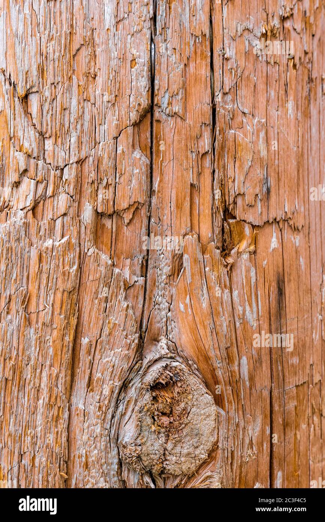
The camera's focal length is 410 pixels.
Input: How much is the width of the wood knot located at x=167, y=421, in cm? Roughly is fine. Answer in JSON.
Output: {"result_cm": 4}
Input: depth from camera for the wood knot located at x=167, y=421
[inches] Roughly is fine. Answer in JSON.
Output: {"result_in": 7}
